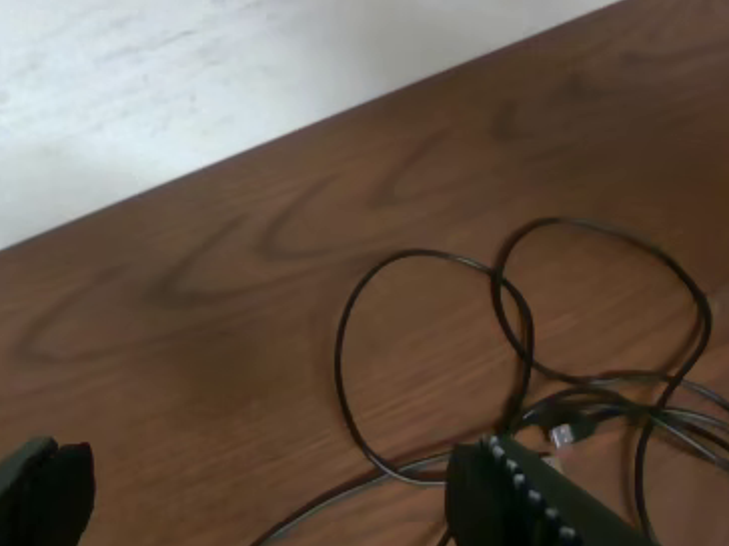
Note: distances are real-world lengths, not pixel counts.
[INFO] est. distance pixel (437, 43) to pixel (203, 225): 0.27m
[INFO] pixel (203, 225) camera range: 0.53m
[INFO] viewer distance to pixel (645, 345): 0.50m
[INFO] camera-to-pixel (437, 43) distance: 0.60m
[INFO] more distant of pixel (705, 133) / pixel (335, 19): pixel (705, 133)
